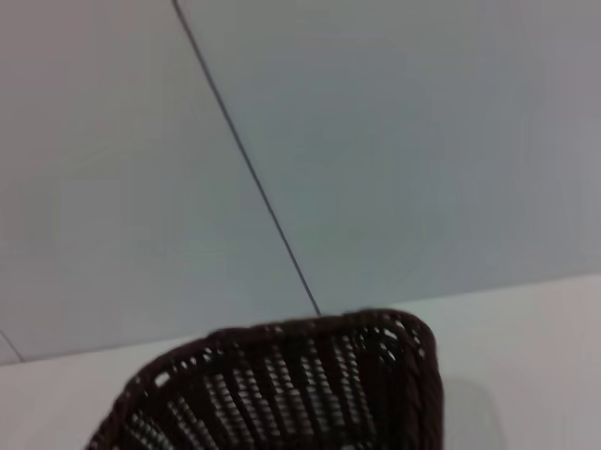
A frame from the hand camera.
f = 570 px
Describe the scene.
A dark, woven-looking object with a thick rim and rows of small gaps rises from the bottom of the view. Behind it are plain pale grey panels with a thin dark seam running between them. A lighter, whitish surface lies below the panels.
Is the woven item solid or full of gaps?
Full of gaps
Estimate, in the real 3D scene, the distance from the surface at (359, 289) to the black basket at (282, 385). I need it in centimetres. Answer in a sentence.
The real-world distance between the surface at (359, 289) and the black basket at (282, 385) is approximately 13.8 cm.
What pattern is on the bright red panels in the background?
The background panels are plain pale grey, not bright red, and have no pattern apart from thin seams.
